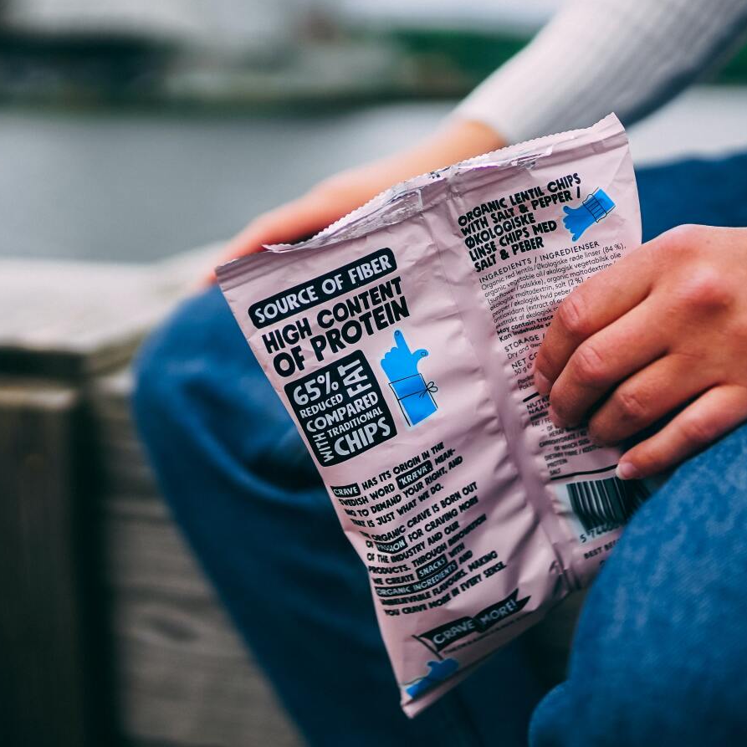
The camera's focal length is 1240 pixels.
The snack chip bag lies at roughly 18.5 inches from the camera.
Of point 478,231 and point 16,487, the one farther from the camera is point 16,487.
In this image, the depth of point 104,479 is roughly 30.5 inches.
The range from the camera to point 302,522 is 22.6 inches.
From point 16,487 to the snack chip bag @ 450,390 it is 15.1 inches.
